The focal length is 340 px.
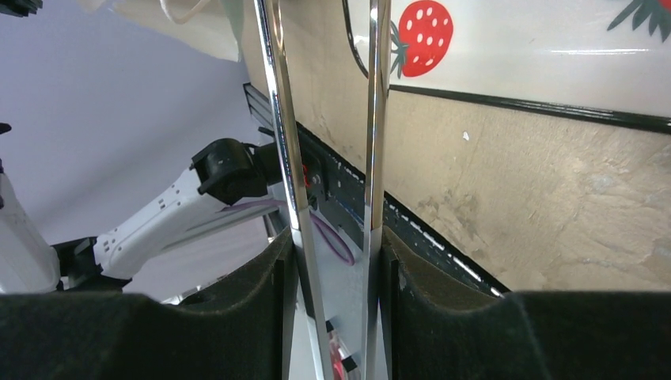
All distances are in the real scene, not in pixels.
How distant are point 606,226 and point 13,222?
52.7 centimetres

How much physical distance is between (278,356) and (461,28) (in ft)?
0.61

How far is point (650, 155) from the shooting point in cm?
13.3

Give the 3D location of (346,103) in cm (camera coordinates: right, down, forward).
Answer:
(0.5, -9.4, 35.3)

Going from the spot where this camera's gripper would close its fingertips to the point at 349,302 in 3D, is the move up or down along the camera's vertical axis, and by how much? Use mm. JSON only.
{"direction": "down", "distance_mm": 169}

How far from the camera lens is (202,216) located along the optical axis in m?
0.50

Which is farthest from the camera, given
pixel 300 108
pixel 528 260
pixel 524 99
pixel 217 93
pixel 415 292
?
pixel 217 93

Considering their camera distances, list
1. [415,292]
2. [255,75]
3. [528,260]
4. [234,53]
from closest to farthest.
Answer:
1. [415,292]
2. [528,260]
3. [234,53]
4. [255,75]

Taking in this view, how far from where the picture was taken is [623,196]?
0.485 feet

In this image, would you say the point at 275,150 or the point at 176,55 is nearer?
the point at 275,150

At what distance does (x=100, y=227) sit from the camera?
733 mm

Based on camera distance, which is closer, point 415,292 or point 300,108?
point 415,292

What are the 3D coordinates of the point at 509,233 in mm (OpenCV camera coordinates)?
(107, 25, 216)

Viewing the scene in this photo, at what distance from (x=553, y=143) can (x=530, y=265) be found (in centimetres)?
8.2

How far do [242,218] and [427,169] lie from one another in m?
0.64

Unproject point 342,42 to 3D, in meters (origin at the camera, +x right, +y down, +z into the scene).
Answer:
(0.000, -0.141, 0.316)

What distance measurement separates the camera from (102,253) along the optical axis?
1.600ft

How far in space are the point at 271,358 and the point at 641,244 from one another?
0.536 ft

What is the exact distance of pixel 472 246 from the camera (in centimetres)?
25.4

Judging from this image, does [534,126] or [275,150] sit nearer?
[534,126]

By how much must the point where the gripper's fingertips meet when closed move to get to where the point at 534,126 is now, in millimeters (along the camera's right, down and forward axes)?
(100, -51, 24)

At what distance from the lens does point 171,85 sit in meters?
0.67

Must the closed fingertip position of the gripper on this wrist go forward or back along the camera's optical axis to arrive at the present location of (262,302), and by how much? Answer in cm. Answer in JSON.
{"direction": "back", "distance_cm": 7.5}

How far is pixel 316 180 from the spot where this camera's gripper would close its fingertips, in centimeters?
33.5

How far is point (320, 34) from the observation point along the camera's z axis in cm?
34.9

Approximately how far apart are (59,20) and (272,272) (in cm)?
70.1

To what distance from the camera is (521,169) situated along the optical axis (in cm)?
19.0
